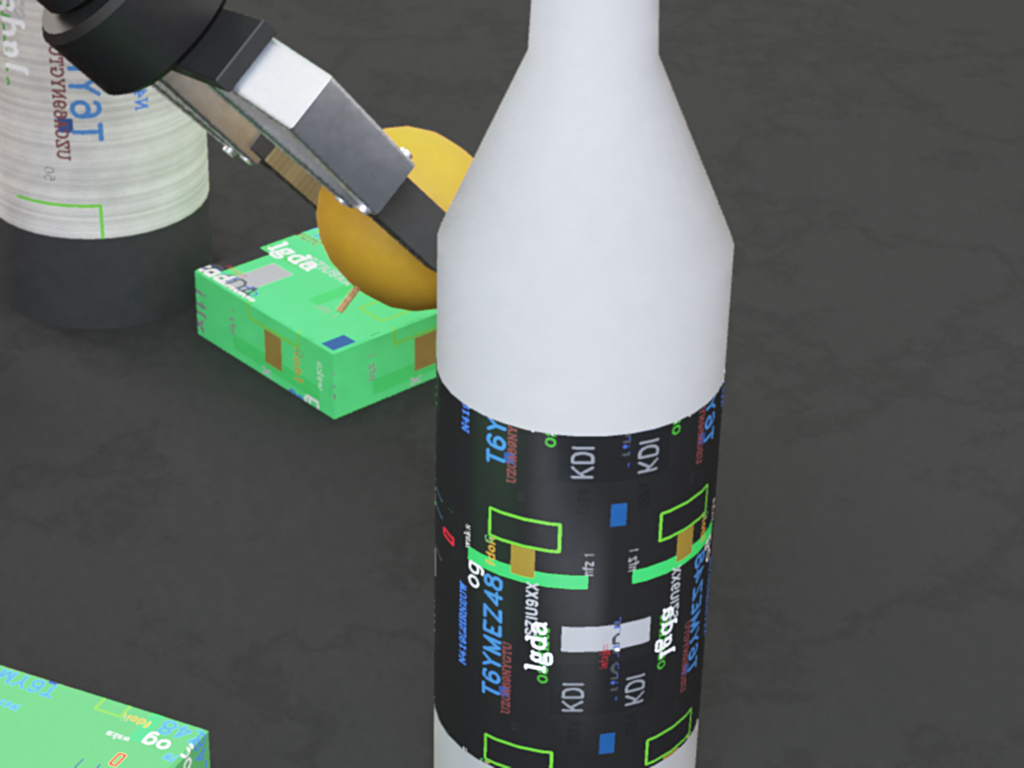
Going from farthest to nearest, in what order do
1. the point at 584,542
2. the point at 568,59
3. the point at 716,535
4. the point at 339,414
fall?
the point at 339,414 → the point at 716,535 → the point at 584,542 → the point at 568,59

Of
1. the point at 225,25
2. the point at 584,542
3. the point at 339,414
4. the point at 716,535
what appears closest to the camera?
the point at 584,542

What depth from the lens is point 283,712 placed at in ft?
2.44

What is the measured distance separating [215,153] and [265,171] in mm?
31

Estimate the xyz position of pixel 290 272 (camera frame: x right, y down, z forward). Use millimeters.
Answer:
(-87, -44, 940)

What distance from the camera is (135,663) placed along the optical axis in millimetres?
765

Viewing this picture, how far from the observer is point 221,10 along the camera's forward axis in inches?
28.51

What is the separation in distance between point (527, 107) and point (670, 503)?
0.11m

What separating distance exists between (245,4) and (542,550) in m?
0.71

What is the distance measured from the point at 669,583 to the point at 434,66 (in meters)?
0.61

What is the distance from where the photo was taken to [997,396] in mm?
926

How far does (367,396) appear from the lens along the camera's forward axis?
2.974 ft

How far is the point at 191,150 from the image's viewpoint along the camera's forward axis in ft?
3.11

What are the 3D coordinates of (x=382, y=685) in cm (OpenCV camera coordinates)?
(-4.1, 9.5, 75.8)

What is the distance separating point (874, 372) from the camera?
0.94 m

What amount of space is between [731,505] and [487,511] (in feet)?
0.81

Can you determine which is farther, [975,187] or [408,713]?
[975,187]

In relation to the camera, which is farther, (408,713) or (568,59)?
(408,713)

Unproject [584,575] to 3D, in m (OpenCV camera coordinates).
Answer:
(0.019, 0.049, 0.622)

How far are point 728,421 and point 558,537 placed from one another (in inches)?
11.73

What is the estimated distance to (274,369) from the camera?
0.92 meters

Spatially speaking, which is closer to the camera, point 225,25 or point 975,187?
point 225,25

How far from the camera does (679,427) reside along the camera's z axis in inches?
24.03
